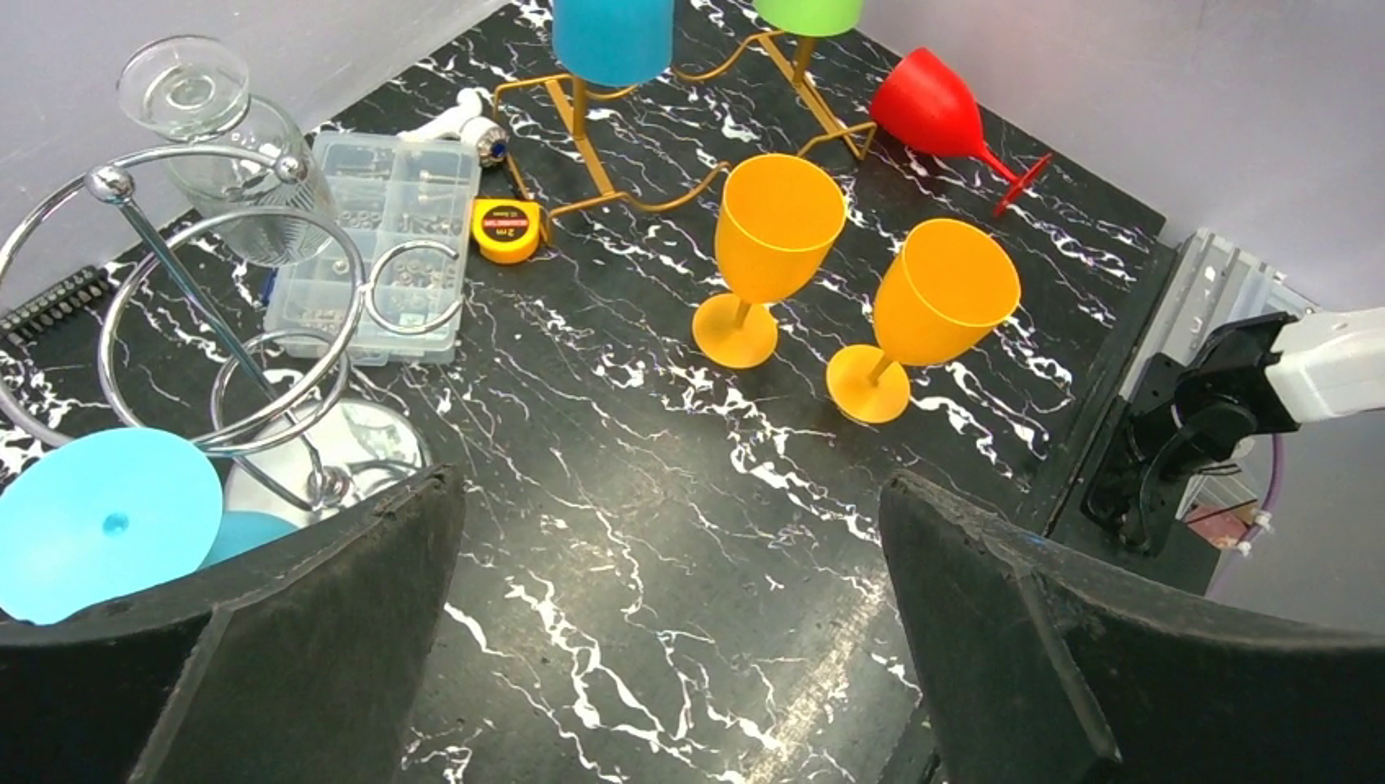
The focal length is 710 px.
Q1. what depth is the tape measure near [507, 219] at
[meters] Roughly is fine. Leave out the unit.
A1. 0.61

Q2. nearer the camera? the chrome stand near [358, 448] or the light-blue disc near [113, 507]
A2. light-blue disc

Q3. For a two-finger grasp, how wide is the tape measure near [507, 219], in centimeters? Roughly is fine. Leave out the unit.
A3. 6

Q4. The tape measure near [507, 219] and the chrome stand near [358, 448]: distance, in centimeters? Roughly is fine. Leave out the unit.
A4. 23

